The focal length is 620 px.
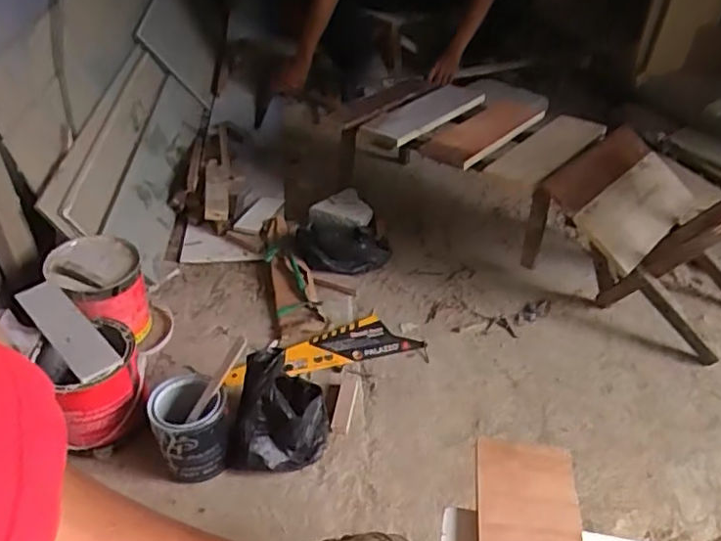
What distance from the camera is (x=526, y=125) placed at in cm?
140.1

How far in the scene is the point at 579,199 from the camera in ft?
4.00

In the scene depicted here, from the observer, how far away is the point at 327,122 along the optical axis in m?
1.78

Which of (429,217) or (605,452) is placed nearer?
(605,452)

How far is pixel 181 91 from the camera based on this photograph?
6.295 ft

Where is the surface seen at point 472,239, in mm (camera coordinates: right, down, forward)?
(264, -74, 1452)

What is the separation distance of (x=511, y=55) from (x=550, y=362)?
53.86 inches

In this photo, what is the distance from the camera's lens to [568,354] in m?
1.15

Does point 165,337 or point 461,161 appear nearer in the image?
point 165,337

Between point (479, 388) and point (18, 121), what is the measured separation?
1.02 metres

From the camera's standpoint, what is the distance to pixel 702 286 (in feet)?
4.34

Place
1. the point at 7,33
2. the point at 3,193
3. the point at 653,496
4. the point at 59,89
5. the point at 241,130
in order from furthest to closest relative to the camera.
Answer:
1. the point at 241,130
2. the point at 59,89
3. the point at 7,33
4. the point at 3,193
5. the point at 653,496

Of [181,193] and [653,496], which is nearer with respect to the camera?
[653,496]

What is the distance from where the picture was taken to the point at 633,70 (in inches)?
86.45

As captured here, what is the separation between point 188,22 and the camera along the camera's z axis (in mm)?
2256

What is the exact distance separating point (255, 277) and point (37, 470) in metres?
1.02

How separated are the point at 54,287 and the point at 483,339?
758 mm

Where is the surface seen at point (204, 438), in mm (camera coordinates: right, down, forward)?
(-220, 239, 891)

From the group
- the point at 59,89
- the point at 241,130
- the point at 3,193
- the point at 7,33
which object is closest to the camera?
the point at 3,193

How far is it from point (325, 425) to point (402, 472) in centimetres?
14.2

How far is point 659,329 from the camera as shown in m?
1.17

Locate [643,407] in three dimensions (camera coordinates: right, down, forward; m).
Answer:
(0.497, 0.241, 1.062)

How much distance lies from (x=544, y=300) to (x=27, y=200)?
1001 millimetres
